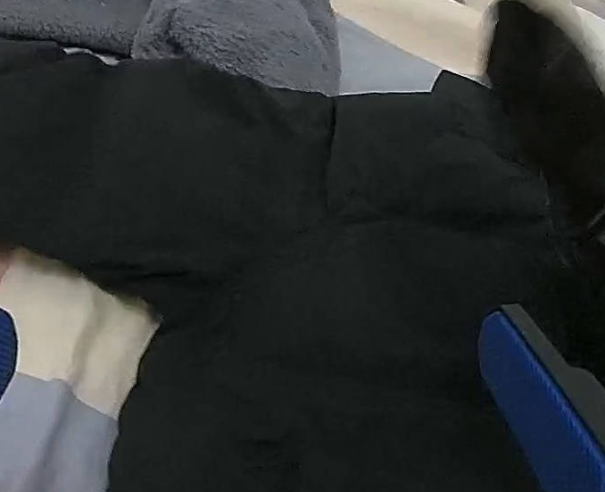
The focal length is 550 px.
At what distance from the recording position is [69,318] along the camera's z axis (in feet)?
0.957

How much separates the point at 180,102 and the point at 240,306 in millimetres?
152

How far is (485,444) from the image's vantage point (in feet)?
0.907

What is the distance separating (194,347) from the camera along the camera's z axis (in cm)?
29.6

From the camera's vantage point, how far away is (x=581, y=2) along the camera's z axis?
103.9 centimetres

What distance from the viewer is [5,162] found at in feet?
0.998

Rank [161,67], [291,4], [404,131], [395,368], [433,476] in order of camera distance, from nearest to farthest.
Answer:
[433,476], [395,368], [161,67], [404,131], [291,4]

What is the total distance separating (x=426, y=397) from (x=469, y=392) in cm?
2.6

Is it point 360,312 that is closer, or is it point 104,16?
point 360,312

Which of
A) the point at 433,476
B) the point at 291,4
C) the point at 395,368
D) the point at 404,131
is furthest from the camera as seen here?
the point at 291,4

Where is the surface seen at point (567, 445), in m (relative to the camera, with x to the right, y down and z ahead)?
(0.043, 0.034, 0.078)

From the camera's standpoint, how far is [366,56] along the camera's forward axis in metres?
0.623

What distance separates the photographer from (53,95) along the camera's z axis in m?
0.334

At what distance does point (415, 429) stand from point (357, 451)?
0.035 m

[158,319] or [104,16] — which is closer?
[158,319]

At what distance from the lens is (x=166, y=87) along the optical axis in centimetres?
37.1

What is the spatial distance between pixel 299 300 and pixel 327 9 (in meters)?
0.378

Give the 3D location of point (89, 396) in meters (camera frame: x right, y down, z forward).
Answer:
(-0.110, 0.083, 0.270)

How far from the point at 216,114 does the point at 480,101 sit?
28.1 centimetres

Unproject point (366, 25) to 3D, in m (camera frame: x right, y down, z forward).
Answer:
(0.086, -0.278, 0.660)

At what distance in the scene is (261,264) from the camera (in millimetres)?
332

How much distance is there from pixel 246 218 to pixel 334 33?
31.2 centimetres

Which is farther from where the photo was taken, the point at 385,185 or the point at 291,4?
the point at 291,4
